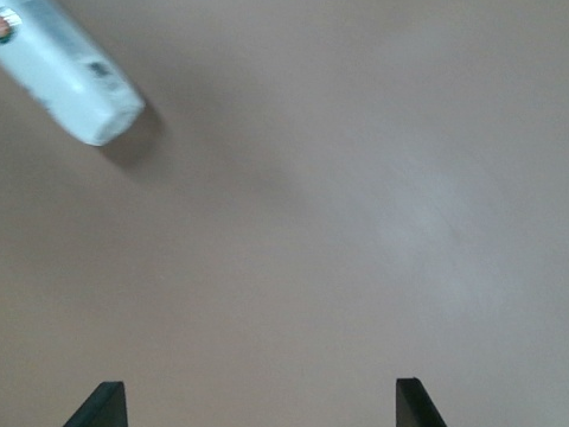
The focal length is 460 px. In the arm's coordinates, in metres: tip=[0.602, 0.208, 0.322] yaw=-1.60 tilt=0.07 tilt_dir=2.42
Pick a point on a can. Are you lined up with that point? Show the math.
Can: pixel (40, 45)
Where the gripper would land: (293, 221)
Error right in the picture ≈ -0.200 m
Error up in the picture ≈ 0.164 m
Picture right, in the arm's axes = (cos(yaw), sin(yaw)) = (cos(-1.60), sin(-1.60)) = (-0.029, -1.000)
Picture up, in the arm's axes = (-sin(yaw), cos(yaw)) = (1.000, -0.029)
Move = error right * picture right + error up * picture up = -0.200 * (-0.029, -1.000) + 0.164 * (1.000, -0.029) = (0.170, 0.195) m
New position = tip + move = (0.602, 0.208) + (0.170, 0.195) = (0.772, 0.403) m
Distance to move = sqrt(0.170^2 + 0.195^2) = 0.259 m
Lined up (within 0.02 m)? 0.259 >= 0.02, so no
